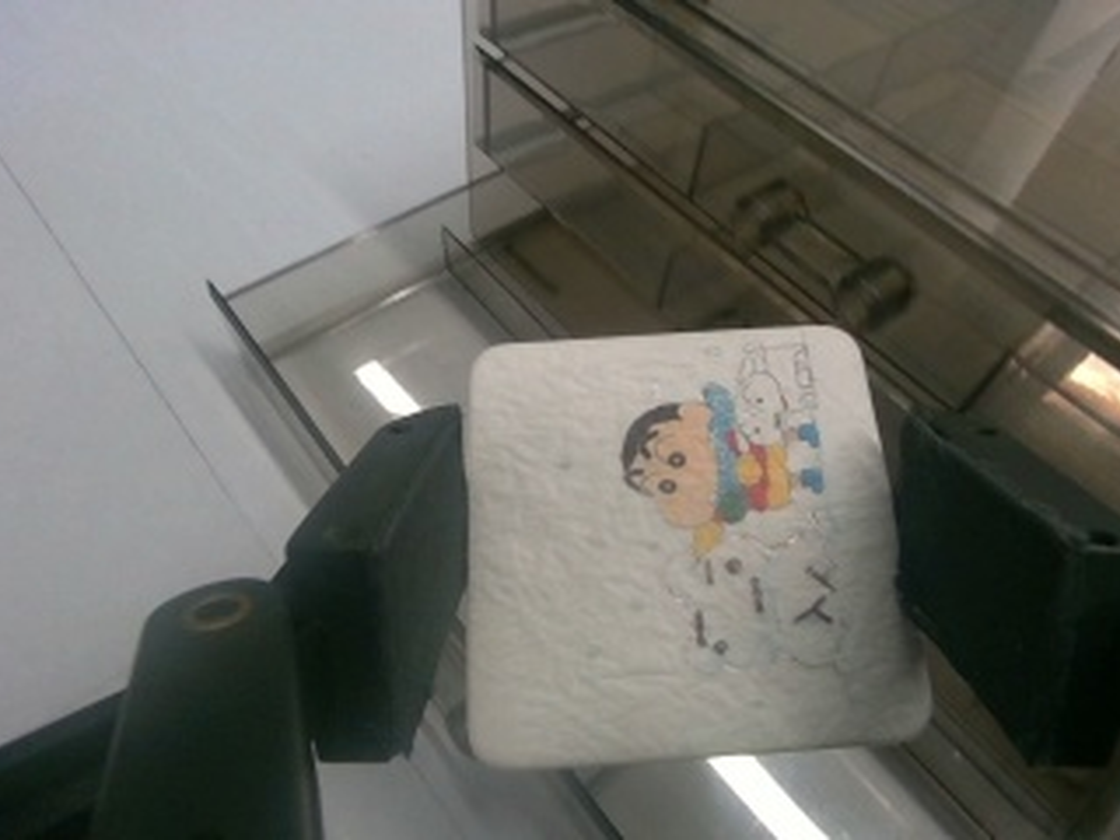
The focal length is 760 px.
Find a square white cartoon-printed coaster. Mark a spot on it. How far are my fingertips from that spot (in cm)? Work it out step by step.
Where the fingertips would meet: pixel (674, 463), depth ≈ 11.2 cm
Square white cartoon-printed coaster: pixel (691, 628), depth ≈ 8.4 cm
Ahead = object depth − fingertip depth = 8.4 − 11.2 = -2.8 cm
Right of the fingertips ≈ 0.0 cm
Down from the fingertips ≈ 1.6 cm
Total distance = √(ahead² + right² + down²) = √((-2.8)² + 0.0² + 1.6²) = 3.2 cm
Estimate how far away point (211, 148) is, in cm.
26.5
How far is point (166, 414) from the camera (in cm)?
20.3
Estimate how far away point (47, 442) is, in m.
0.195
